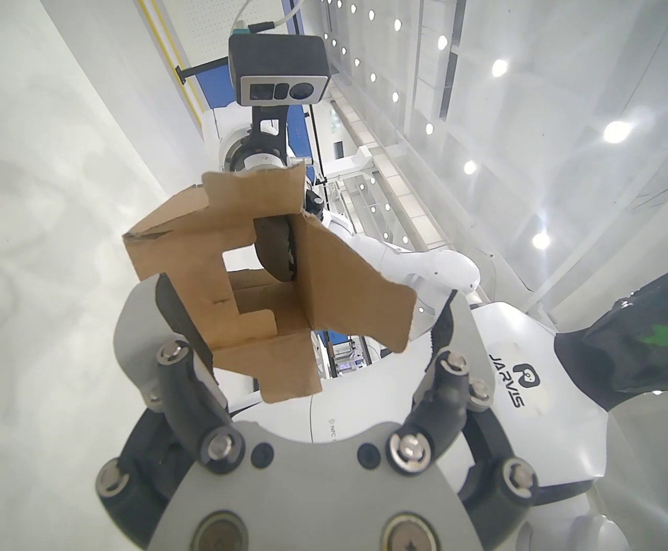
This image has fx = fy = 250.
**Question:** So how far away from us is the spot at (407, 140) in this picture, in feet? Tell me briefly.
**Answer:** Looks like 18.9 feet.

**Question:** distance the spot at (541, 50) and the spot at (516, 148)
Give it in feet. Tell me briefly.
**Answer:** My estimate is 4.1 feet.

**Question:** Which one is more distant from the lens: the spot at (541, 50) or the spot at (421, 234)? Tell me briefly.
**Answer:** The spot at (421, 234), I'd say.

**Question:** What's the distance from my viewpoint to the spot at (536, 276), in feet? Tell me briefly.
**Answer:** It's roughly 13.0 feet from the lens.

